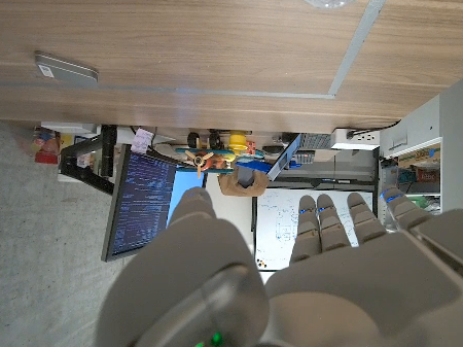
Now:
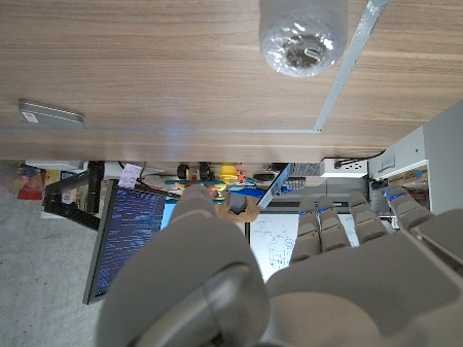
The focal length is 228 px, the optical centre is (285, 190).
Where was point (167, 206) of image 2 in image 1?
[177, 174]
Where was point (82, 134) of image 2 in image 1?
[96, 93]
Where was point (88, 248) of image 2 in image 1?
[103, 213]
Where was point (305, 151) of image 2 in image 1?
[317, 120]
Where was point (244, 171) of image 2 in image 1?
[253, 142]
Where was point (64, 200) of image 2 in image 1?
[79, 164]
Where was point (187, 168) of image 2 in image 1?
[197, 136]
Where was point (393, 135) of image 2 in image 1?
[410, 103]
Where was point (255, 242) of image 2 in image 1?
[262, 216]
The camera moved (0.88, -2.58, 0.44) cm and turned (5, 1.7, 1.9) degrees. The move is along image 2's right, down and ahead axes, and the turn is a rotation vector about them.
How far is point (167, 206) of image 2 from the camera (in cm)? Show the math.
Match in image 1: (177, 174)
Lens distortion: small
With the camera's turn undone = (177, 174) rotated by (-5, -1.7, -1.9) degrees = (169, 198)
Disparity in y = 198 - 206 = -8 px, too small to triangulate
Estimated depth ≈ 107.4 cm
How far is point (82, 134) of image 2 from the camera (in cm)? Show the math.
Match in image 1: (96, 93)
Lens distortion: small, but non-square pixels can throw off triangulation
Estimated depth ≈ 52.8 cm
